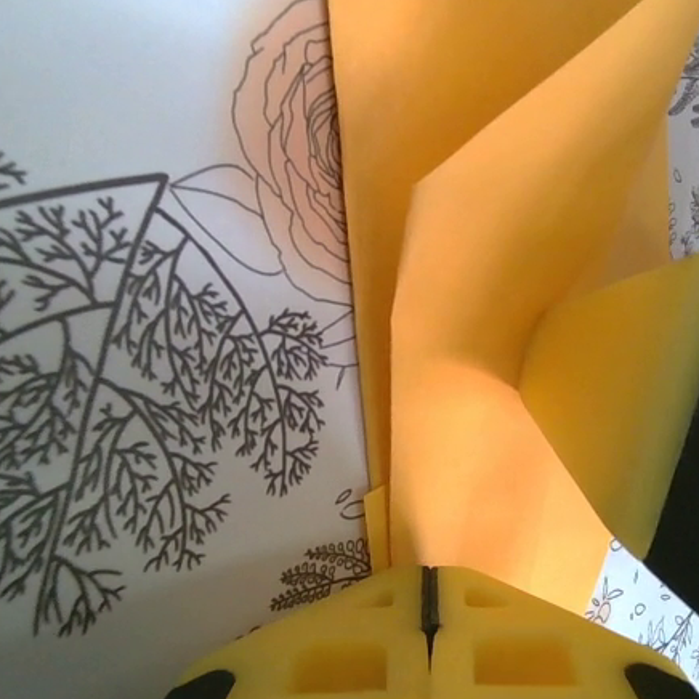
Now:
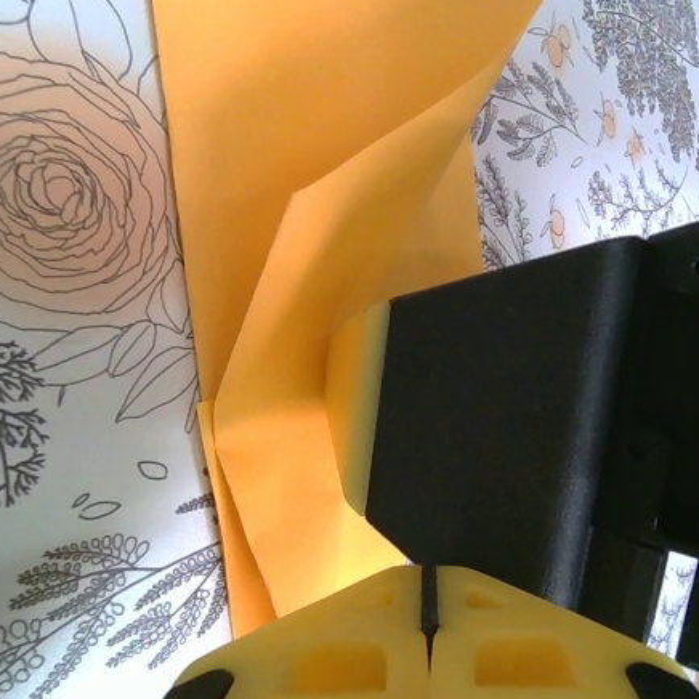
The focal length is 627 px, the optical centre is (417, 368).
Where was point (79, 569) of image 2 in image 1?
[333, 573]
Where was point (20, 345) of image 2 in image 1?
[312, 317]
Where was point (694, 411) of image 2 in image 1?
moved
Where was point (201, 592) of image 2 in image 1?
hidden
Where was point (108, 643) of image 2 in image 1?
hidden
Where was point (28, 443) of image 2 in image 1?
[306, 427]
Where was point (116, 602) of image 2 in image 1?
hidden
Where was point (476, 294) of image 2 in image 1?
moved
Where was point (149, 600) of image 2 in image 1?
hidden
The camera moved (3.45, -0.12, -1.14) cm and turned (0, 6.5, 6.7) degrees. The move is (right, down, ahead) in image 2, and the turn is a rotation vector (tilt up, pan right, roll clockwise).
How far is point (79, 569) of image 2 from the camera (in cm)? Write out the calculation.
In image 1: (333, 573)
Lens distortion: small
Corrected for the turn = (333, 573) rotated by (0, -6.5, -6.7) degrees = (285, 590)
Shift in x = 285 − 79 = 206 px
Pixels from centre = 285 − 417 = -132 px
Depth = (focal length × move right − pixels from centre × move ahead) ÷ shift = (627 × 3.45 − (-132) × (-1.14)) ÷ 206 = (2163.15 − 150.48) ÷ 206 = 2012.67 ÷ 206 = 9.8 cm
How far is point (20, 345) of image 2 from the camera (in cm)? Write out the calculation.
In image 1: (312, 317)
Lens distortion: small
Corrected for the turn = (312, 317) rotated by (0, -6.5, -6.7) degrees = (232, 333)
Shift in x = 232 − 20 = 212 px
Pixels from centre = 232 − 417 = -185 px
Depth = (focal length × move right − pixels from centre × move ahead) ÷ shift = (627 × 3.45 − (-185) × (-1.14)) ÷ 212 = (2163.15 − 210.9) ÷ 212 = 1952.25 ÷ 212 = 9.2 cm
